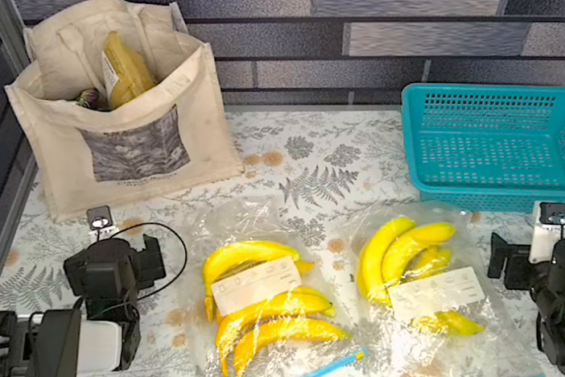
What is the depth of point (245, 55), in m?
1.171
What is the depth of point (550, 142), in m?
1.168
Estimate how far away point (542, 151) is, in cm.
116.6
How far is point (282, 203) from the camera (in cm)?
108.7
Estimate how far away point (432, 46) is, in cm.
116.4
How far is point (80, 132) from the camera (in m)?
0.885
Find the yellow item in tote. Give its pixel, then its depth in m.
(134, 74), 0.957 m
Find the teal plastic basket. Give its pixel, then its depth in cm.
(474, 149), 117.0 cm
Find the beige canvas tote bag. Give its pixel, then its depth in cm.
(125, 105), 84.6 cm
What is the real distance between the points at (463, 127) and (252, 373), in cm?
63.5
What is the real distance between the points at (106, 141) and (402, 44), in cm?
60.0
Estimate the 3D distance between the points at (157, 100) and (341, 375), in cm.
49.9
